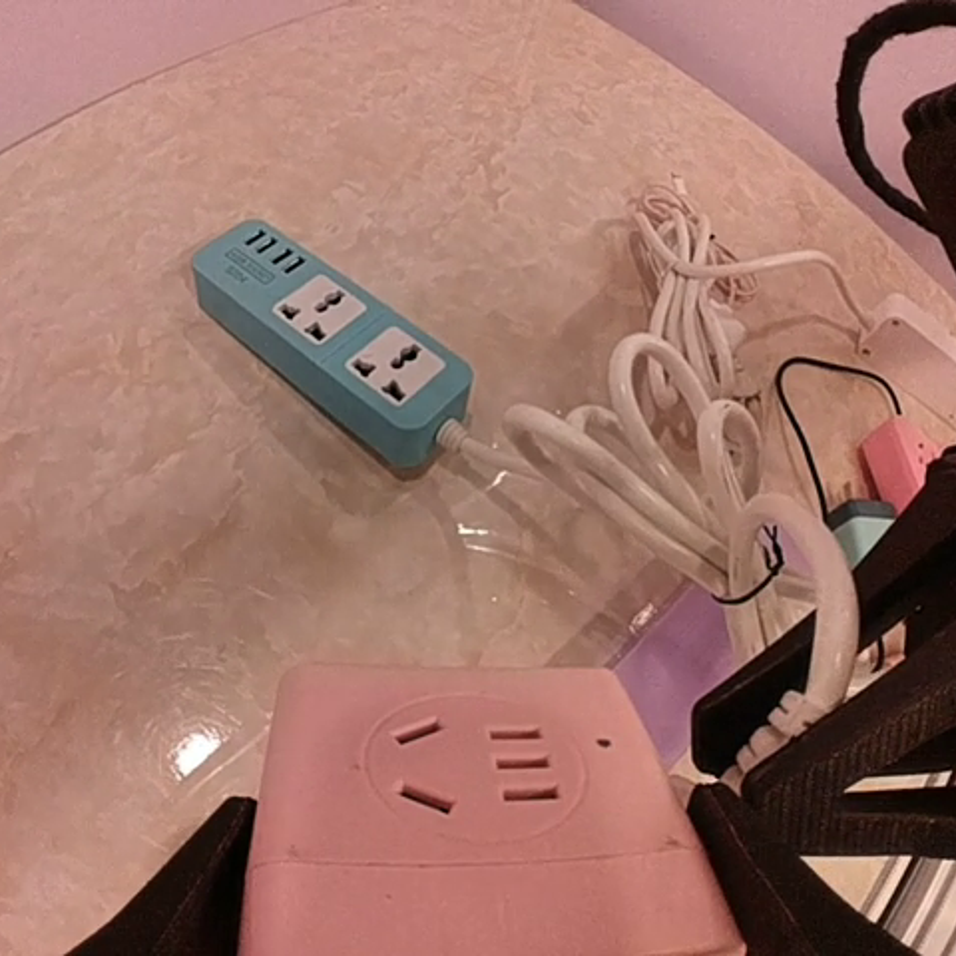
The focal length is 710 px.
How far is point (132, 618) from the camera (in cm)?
28.2
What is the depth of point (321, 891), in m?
0.069
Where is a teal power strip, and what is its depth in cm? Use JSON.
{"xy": [373, 369], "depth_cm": 31.8}
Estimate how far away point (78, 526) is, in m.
0.292
